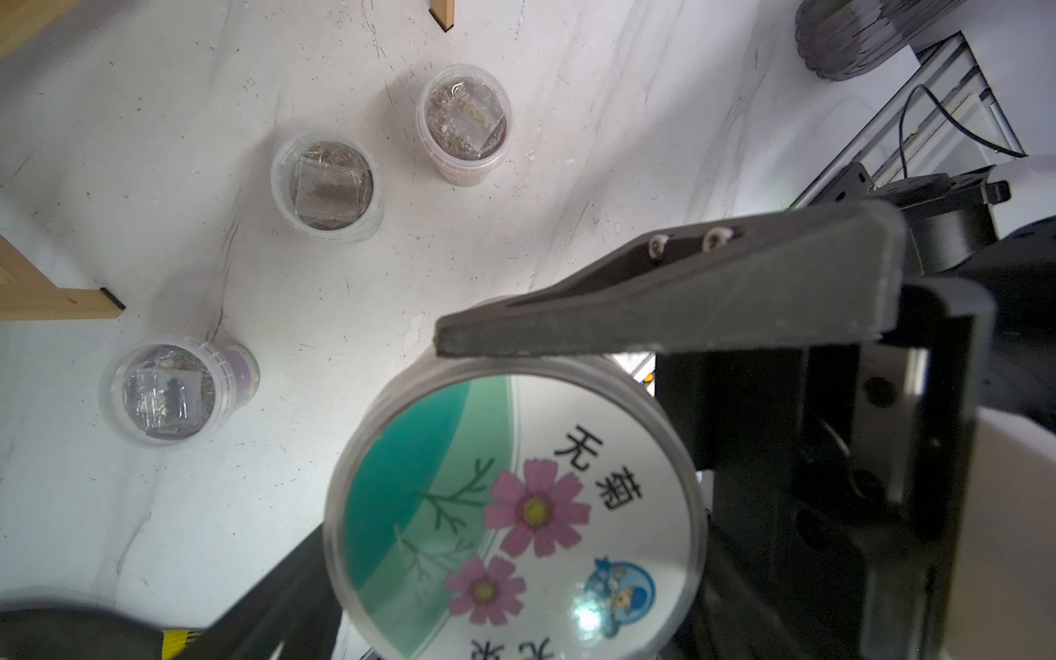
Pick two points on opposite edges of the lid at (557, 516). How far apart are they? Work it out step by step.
Physical size ≈ 7.3 cm
Edges: (327, 516), (702, 516)
Apparent size = 702 - 327 = 375 px
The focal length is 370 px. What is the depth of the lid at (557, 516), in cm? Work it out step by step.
Depth = focal length * physical size / apparent size = 370 * 7.3 / 375 = 7.2 cm
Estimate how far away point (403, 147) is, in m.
0.317
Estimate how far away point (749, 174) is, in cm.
38.5
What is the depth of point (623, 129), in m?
0.356
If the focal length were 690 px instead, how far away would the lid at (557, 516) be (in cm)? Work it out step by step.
Depth = focal length * physical size / apparent size = 690 * 7.3 / 375 = 13.4 cm
